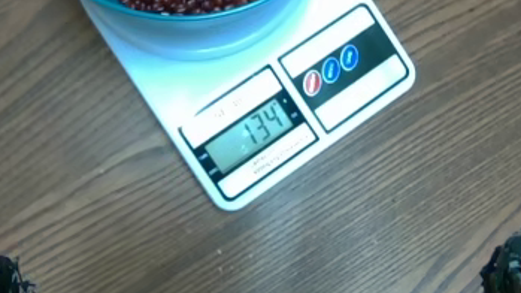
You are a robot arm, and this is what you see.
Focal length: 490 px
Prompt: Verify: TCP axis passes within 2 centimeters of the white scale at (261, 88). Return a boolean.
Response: False

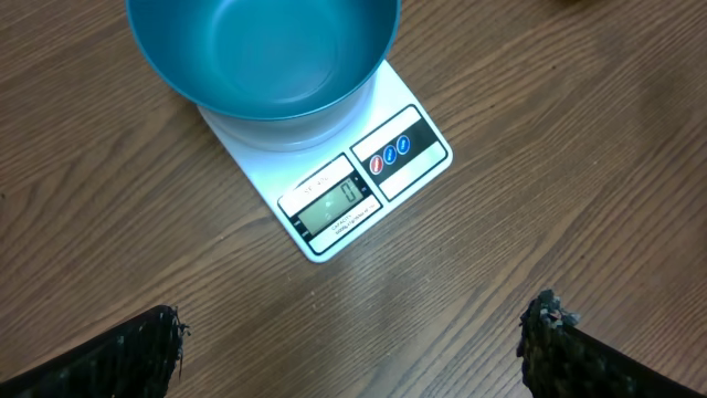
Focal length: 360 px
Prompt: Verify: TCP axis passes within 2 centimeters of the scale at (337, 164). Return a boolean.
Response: False

